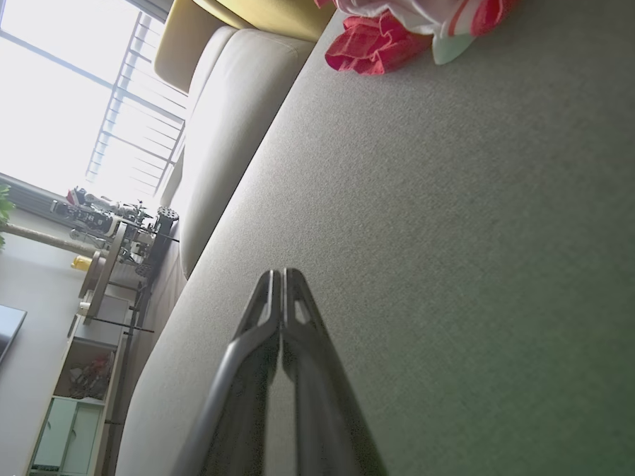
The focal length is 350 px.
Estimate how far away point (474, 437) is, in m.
0.136
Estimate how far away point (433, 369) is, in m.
0.154
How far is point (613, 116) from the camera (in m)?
0.123
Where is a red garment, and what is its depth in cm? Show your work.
Location: (365, 57)
Endpoints: (362, 74), (395, 18)
Apparent size = √((395 − 362)² + (74 − 18)²) = 65 px
Real size ≈ 4.5 cm
Depth = focal length × real size / apparent size = 350 × 4.5 / 65 = 24.2 cm
